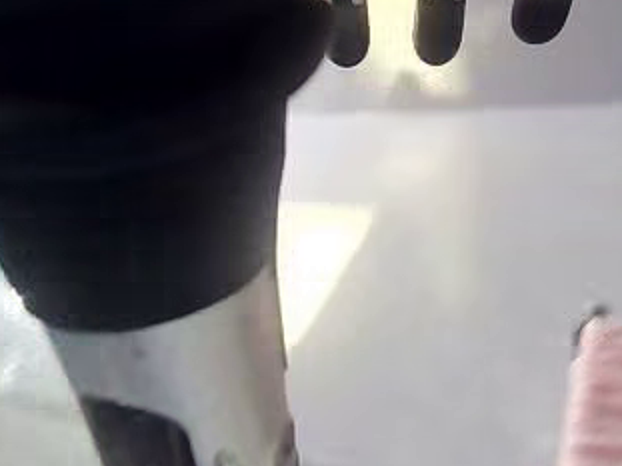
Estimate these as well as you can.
The z-distance from the camera to pixel (205, 93) is 53 mm.
Between pixel (307, 413) and pixel (97, 283), the one closer to the camera is pixel (97, 283).
Pixel (235, 311) sits 65 mm from the camera.
